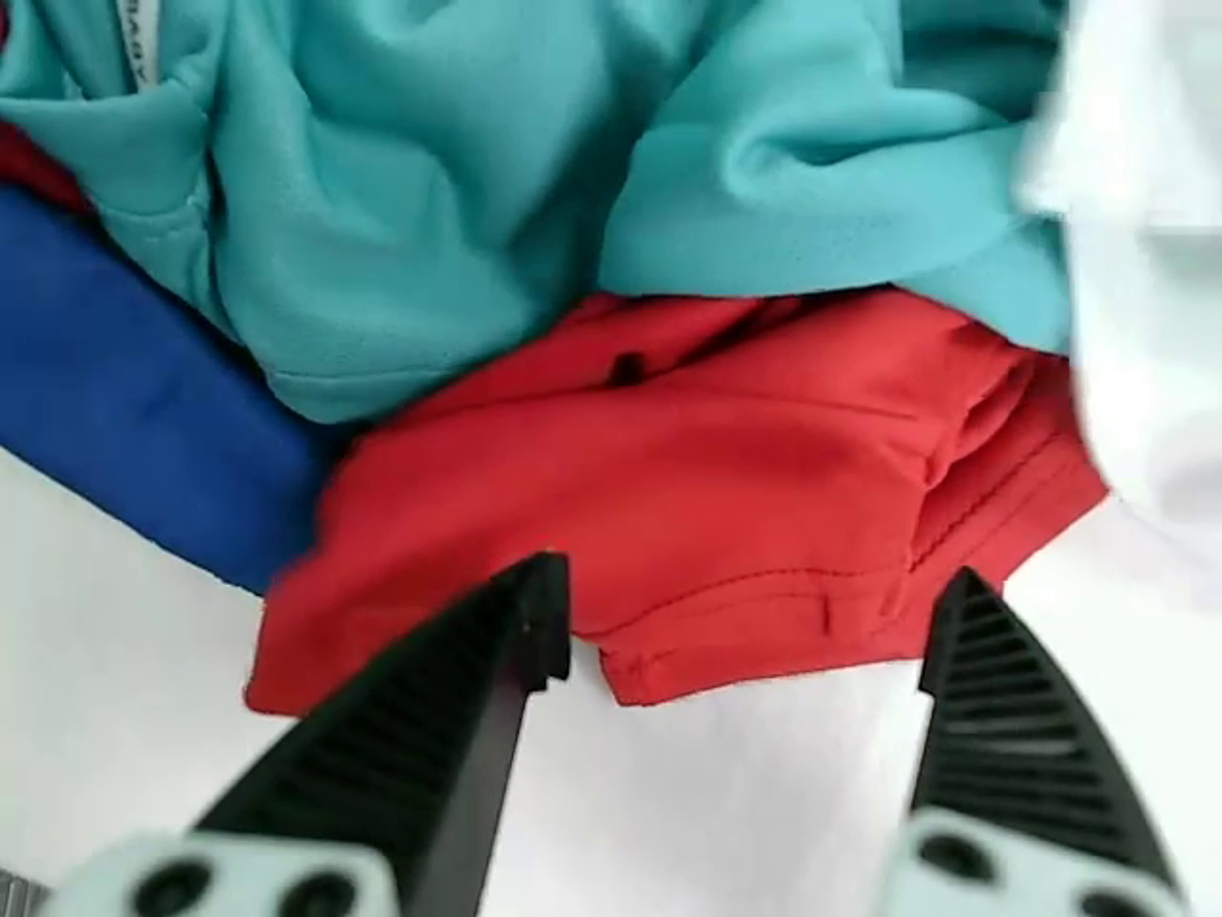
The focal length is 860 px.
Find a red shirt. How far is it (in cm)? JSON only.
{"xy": [726, 459], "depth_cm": 13.6}
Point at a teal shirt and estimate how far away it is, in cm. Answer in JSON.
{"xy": [478, 172], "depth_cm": 14.5}
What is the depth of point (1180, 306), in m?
0.143
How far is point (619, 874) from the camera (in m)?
0.214
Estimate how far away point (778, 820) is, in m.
0.206
